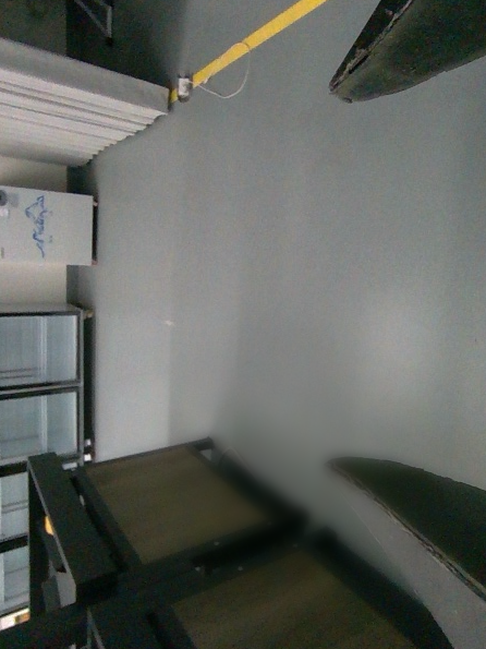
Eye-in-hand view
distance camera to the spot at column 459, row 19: 0.07 metres
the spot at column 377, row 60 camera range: 0.08 metres
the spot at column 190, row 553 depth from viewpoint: 1.17 metres
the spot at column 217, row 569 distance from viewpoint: 1.14 metres
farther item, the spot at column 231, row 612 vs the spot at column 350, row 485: the spot at column 231, row 612
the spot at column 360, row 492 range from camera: 0.08 metres
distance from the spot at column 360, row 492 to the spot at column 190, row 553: 1.25 metres
